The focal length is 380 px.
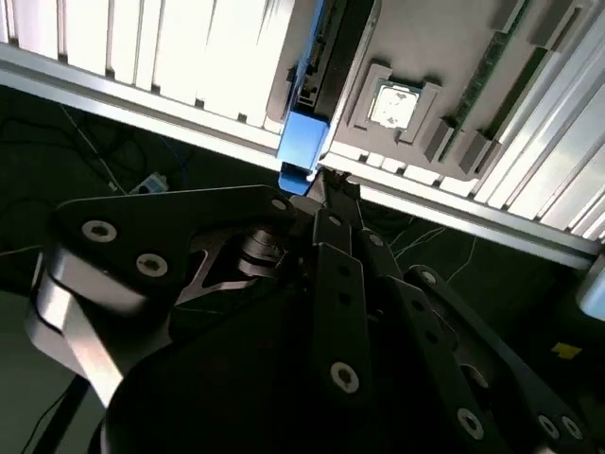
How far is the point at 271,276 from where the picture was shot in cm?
11.1

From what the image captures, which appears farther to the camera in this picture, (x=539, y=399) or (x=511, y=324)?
(x=511, y=324)

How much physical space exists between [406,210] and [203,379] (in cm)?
35.1

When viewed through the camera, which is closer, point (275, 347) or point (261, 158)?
point (275, 347)

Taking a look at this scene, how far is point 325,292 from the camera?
0.274 ft

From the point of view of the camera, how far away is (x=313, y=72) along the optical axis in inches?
6.75

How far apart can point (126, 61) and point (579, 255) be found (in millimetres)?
498

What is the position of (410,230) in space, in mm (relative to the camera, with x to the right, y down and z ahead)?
(409, 20, 1394)

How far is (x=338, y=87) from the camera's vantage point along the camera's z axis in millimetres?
175

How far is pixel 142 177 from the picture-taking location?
129.0cm

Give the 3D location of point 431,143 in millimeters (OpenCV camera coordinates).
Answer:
(116, -73, 332)

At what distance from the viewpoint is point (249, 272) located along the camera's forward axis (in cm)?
11.1

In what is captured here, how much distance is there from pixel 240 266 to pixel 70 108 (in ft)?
4.371

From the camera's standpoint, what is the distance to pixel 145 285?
6.8 cm

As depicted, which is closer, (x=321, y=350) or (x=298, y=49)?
(x=321, y=350)

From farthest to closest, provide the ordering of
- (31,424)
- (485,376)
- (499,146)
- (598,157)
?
(31,424), (598,157), (499,146), (485,376)

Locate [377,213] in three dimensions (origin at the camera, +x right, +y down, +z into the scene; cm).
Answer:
(27.7, -4.2, 135.1)

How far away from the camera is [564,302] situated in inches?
57.19

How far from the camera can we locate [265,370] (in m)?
0.068

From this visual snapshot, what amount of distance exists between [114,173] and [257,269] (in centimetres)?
134.5

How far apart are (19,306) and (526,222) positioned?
5.957 feet

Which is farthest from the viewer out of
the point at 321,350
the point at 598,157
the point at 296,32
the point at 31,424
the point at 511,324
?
the point at 511,324

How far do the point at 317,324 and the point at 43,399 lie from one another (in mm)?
1604
